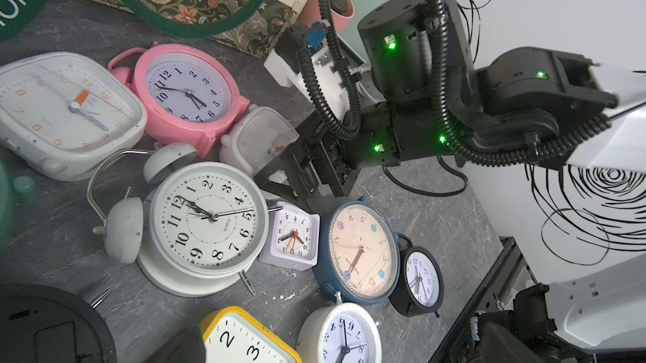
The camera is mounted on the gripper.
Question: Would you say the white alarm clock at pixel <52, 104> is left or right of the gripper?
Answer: Left, as far as I can tell.

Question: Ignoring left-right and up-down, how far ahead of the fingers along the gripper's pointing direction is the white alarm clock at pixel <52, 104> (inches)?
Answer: 7.0 inches from the fingertips.

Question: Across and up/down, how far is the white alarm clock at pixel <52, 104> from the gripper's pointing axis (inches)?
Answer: It's 9.3 inches left and 0.8 inches up in the gripper's frame.

